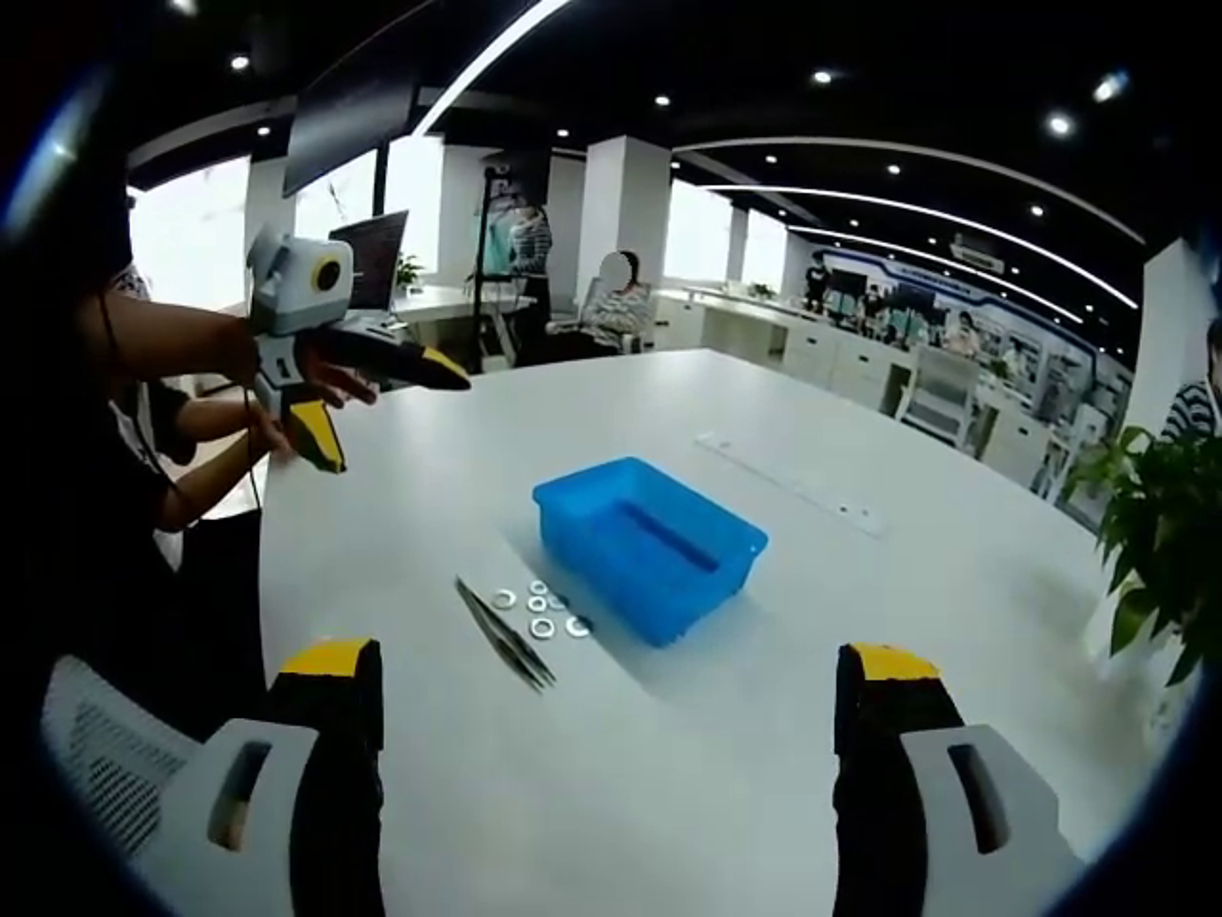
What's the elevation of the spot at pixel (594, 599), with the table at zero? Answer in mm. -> 0 millimetres.
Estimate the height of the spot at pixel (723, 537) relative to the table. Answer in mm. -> 32 millimetres.
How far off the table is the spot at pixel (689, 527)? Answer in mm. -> 21 millimetres.
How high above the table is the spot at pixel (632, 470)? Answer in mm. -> 42 millimetres.
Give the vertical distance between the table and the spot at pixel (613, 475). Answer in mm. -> 39 millimetres.
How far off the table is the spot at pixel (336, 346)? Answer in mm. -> 182 millimetres.
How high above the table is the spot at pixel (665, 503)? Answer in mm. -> 28 millimetres.
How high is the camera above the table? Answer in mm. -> 236 millimetres.
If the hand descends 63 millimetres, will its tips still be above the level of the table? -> Yes.
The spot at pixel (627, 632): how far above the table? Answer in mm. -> 0 millimetres.
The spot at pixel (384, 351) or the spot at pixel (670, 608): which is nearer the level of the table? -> The spot at pixel (670, 608).
